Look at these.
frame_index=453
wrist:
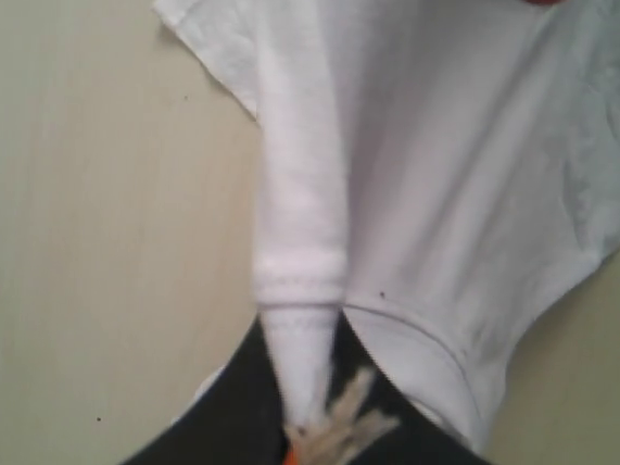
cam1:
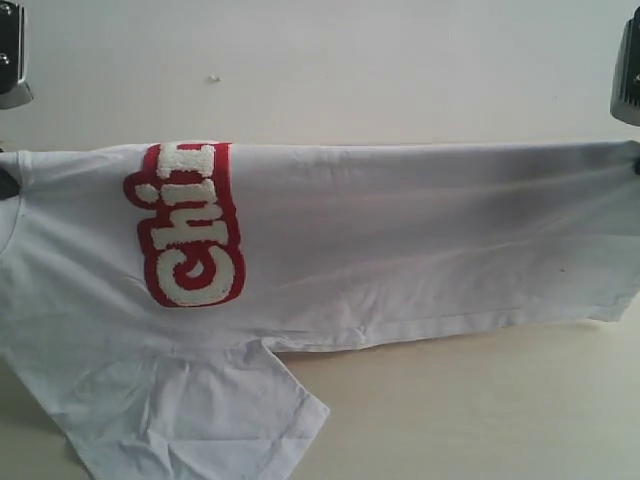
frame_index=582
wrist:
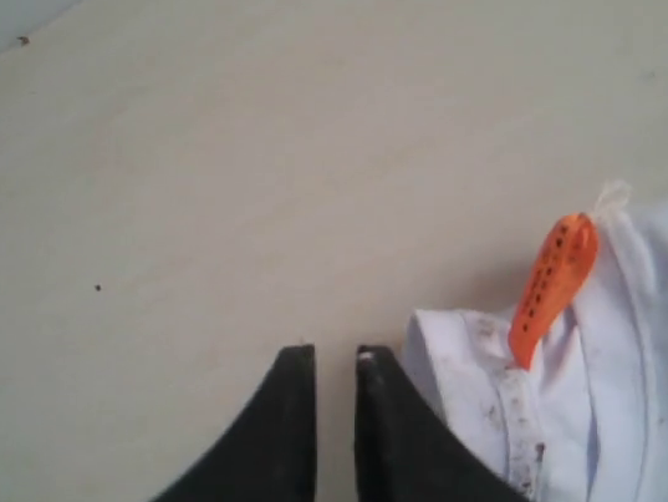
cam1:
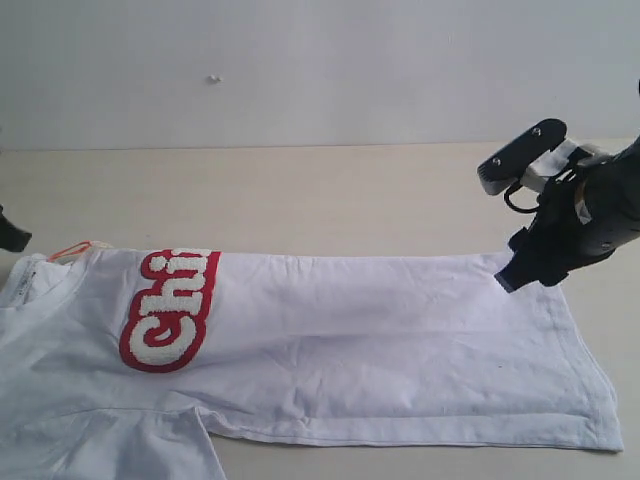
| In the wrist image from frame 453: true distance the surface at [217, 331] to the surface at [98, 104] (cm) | 18.9 |
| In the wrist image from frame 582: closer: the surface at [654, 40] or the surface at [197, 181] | surface at [654, 40] |
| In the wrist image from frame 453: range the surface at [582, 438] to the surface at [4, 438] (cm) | 47.1 |
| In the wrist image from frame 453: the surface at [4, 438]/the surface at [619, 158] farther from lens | surface at [4, 438] |
